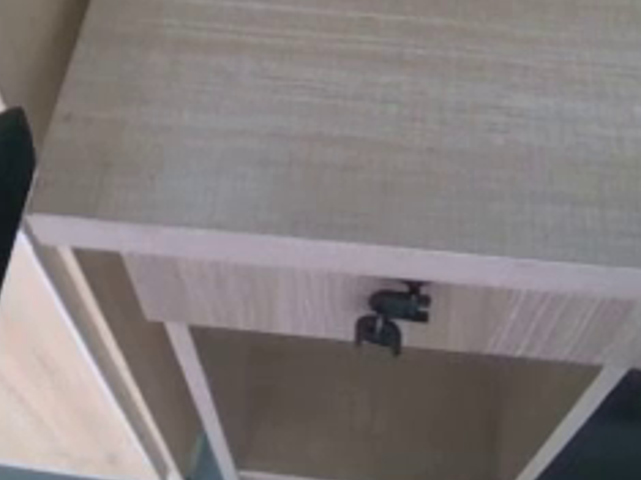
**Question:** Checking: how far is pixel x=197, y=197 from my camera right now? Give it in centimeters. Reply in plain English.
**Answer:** I'd estimate 39.4 centimeters.

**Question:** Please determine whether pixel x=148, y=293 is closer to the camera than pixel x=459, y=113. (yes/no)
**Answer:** no

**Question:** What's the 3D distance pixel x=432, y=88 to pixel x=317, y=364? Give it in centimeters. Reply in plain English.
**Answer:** Around 59.4 centimeters, point to point.

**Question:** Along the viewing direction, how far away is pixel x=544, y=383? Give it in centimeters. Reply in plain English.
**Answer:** Maybe 74.7 centimeters.

